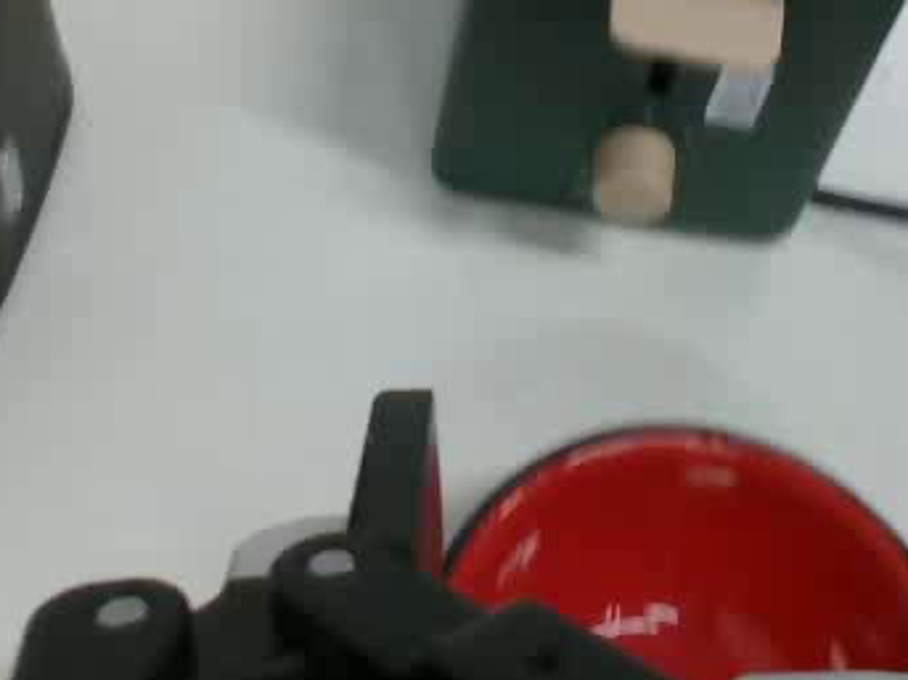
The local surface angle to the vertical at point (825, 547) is 35 degrees.
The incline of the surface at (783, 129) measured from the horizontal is 89 degrees.
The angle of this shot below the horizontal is 61 degrees.
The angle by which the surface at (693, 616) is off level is 26 degrees.
